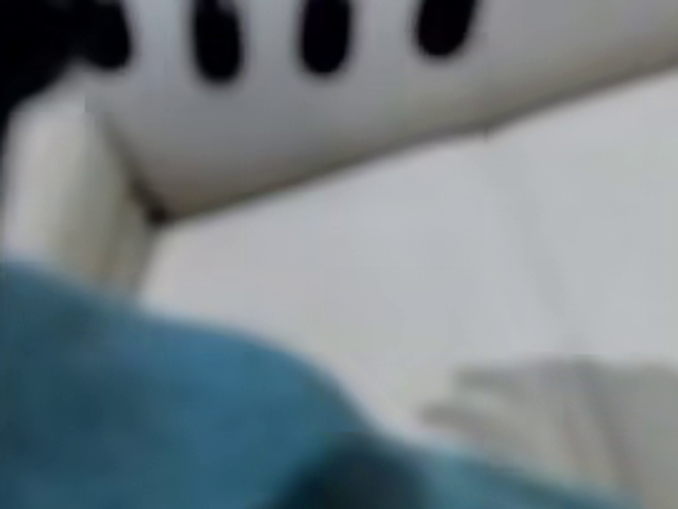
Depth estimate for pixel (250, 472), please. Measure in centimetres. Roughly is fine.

12 centimetres

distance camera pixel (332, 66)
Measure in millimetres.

156 millimetres

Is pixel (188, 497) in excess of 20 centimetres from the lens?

no

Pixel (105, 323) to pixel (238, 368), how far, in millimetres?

24 millimetres

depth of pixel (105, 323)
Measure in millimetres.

135 millimetres

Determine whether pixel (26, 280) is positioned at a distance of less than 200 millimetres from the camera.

yes

